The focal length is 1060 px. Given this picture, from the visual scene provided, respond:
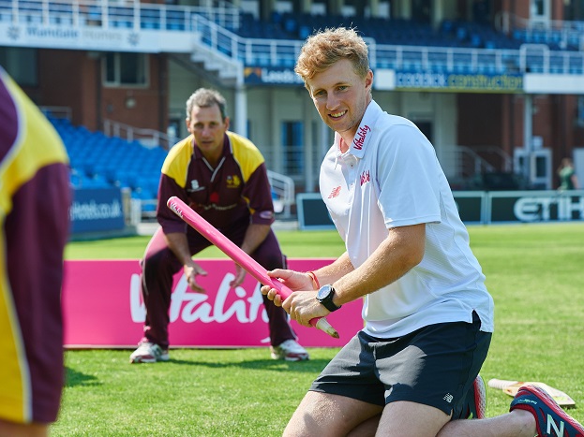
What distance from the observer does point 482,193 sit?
93.6 ft

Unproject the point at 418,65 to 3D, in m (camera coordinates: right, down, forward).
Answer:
(4.64, -5.60, 38.79)

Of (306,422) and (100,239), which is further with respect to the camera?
(100,239)

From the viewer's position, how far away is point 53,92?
3758 cm

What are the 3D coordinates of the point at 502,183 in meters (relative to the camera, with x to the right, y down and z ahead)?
(7.83, -1.29, 39.25)

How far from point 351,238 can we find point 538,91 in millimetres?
38378

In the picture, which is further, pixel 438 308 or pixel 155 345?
pixel 155 345

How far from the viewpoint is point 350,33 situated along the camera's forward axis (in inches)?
164

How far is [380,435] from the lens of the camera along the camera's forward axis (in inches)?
154

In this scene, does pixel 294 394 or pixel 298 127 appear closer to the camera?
pixel 294 394

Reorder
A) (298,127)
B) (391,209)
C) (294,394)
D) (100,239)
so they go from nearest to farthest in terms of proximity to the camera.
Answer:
(391,209), (294,394), (100,239), (298,127)

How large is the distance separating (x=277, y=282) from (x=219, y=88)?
3588 cm

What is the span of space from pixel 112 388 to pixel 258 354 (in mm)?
1810

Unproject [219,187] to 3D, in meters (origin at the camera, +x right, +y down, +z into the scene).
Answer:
(-0.54, -0.23, 7.92)

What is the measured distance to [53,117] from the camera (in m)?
36.2

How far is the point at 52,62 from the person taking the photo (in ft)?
123

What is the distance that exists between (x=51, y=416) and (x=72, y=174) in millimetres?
27155

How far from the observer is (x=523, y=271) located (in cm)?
1542

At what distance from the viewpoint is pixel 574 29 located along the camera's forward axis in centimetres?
4759

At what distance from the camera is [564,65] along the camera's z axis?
42.1 m

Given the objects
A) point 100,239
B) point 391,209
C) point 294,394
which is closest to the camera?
point 391,209

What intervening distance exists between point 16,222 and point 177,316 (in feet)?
22.8

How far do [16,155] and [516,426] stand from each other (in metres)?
2.96
